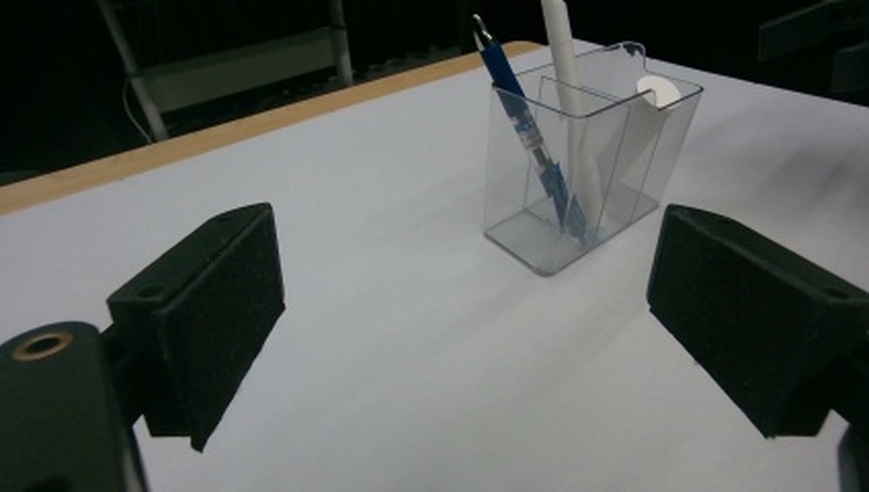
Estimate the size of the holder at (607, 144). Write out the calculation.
Real span ≈ 16.0 cm
Edges: (530, 268), (614, 46)
Apparent span = sqrt((614 - 530)^2 + (268 - 46)^2) = 237 px
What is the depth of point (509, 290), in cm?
26.6
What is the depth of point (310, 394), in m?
0.215
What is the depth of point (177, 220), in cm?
32.8
